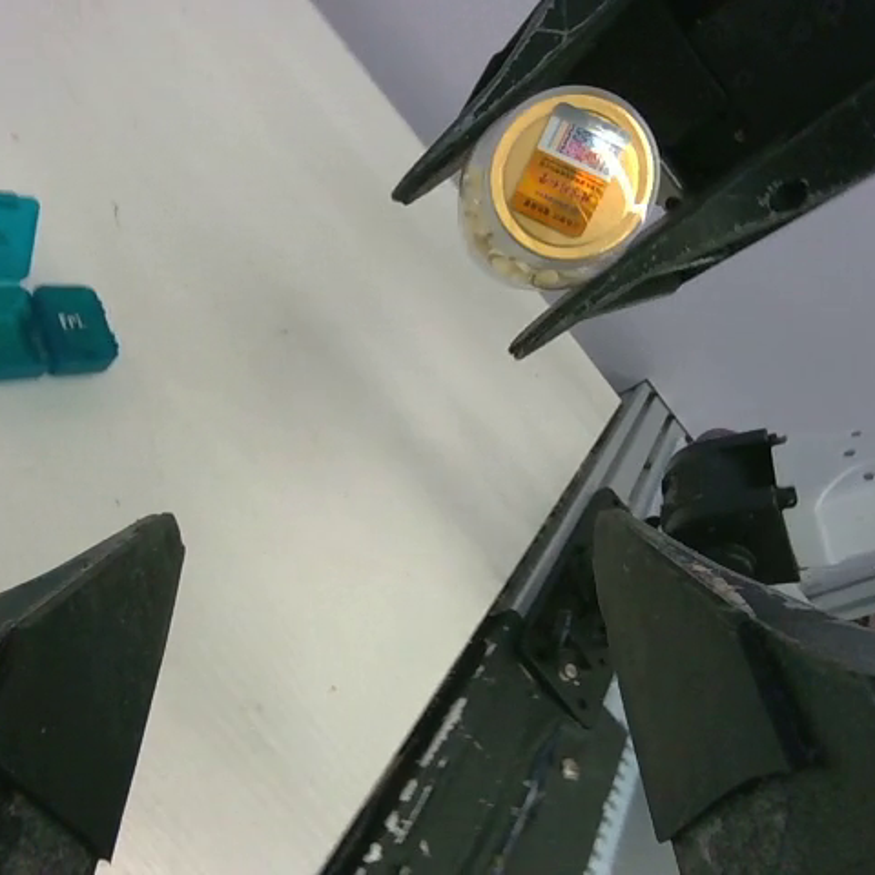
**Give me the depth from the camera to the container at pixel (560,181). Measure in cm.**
15.9

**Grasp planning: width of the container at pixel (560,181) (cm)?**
4.8

